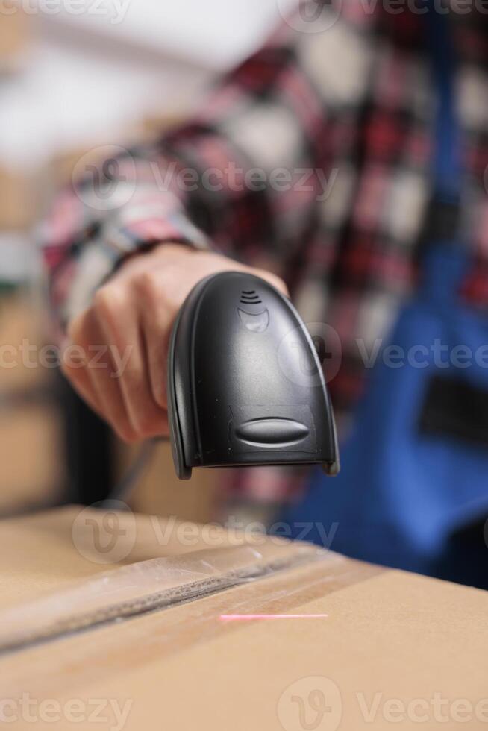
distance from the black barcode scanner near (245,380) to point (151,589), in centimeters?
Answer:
About 9.1 cm apart.
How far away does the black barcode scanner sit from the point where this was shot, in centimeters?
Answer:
Roughly 47.0 cm from the viewpoint.
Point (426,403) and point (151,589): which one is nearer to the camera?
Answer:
point (151,589)
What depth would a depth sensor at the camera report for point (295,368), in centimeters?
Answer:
Point (295,368) sits about 48.2 cm away.
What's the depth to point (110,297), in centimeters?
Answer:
Close to 52.3 cm.
